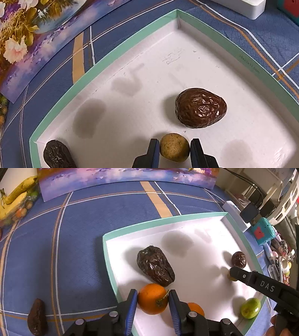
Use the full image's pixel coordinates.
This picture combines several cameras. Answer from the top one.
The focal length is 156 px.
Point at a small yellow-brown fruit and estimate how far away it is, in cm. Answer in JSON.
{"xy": [174, 150], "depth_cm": 12.1}
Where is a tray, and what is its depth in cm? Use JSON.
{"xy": [249, 61], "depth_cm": 13.3}
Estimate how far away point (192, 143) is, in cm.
11.3
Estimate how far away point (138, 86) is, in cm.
17.7
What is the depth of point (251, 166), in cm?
12.0
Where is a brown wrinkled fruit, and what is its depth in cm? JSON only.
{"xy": [201, 111], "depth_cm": 12.4}
